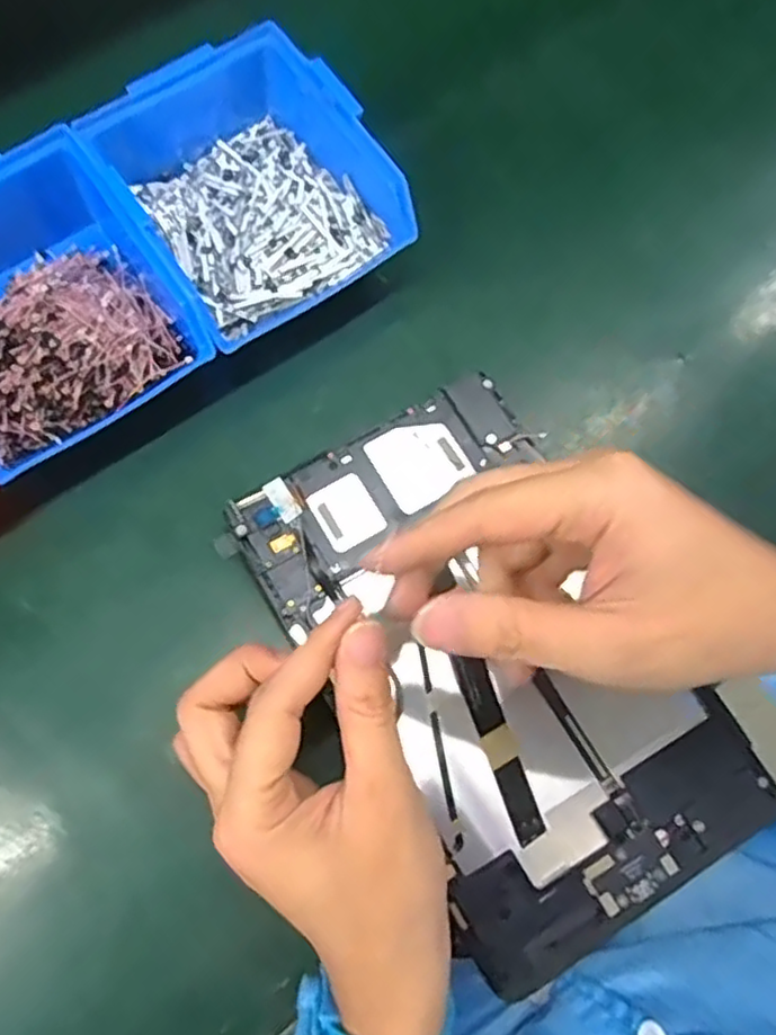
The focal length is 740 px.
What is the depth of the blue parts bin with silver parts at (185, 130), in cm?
39.4
